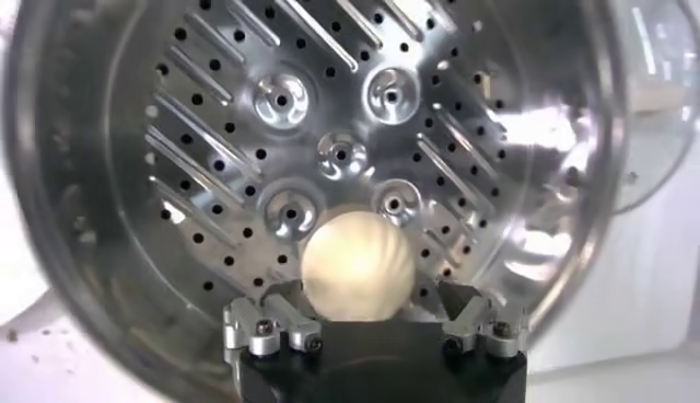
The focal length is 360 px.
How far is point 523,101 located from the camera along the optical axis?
0.873 feet

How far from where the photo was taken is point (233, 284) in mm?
271

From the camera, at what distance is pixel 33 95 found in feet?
0.512

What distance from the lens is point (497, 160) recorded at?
11.08 inches

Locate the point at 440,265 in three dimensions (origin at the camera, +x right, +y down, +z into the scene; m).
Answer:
(0.069, 0.050, 0.288)

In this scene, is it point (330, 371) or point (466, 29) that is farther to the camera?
point (466, 29)

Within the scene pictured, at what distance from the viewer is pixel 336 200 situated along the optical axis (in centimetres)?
27.2

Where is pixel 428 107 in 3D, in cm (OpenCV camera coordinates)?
(5.6, -7.2, 27.1)

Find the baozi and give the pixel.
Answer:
(358, 266)

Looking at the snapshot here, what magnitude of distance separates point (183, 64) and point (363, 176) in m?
0.144

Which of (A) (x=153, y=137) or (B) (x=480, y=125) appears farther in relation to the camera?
(B) (x=480, y=125)

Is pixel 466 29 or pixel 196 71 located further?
pixel 466 29

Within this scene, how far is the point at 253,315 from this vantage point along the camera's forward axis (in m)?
0.157

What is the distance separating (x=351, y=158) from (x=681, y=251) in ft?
1.870

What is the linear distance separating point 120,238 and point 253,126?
10.8 cm

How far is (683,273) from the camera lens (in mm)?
541

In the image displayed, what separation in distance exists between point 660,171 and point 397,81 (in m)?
0.462

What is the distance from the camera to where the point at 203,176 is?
0.807 ft
